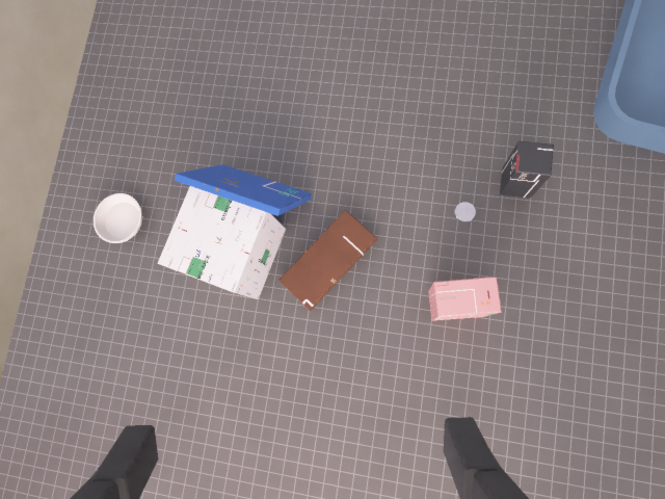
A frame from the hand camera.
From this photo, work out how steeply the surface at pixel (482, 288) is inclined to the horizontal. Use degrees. 0
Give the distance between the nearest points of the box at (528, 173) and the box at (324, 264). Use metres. 0.119
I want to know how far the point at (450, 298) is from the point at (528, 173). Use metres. 0.119
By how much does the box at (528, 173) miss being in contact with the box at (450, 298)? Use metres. 0.087
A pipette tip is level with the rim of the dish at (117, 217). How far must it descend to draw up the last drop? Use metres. 0.009
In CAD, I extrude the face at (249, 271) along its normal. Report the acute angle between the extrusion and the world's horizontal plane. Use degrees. 0
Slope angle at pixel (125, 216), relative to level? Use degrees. 0
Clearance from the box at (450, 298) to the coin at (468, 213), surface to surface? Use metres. 0.060
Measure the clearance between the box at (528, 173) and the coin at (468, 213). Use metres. 0.025
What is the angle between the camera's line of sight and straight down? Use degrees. 13
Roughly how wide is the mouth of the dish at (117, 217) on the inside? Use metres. 0.047
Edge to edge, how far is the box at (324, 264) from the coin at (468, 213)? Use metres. 0.075
